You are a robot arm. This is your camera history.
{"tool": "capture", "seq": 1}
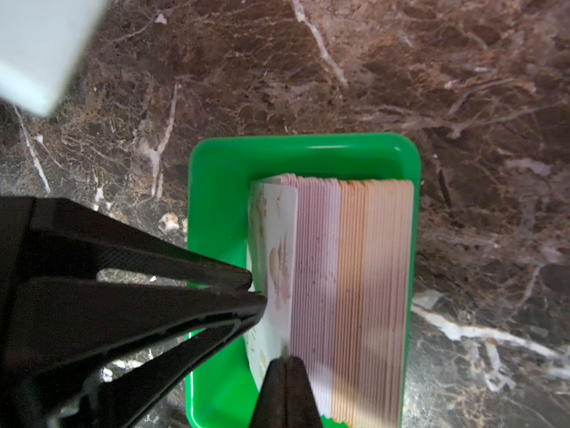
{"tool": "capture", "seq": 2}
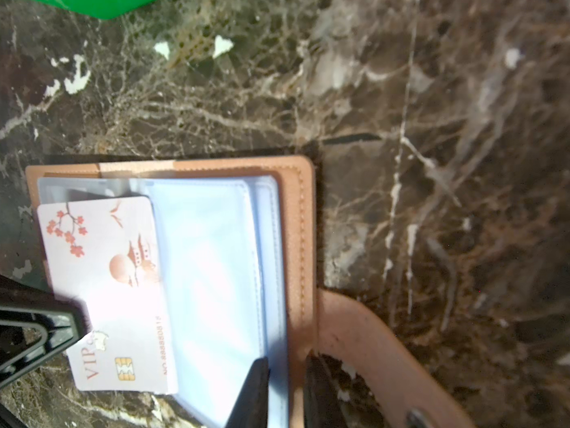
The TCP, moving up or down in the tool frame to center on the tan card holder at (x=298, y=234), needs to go 4 cm up.
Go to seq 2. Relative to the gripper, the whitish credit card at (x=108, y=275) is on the left.
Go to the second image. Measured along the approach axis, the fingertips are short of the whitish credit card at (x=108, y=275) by 4 cm.
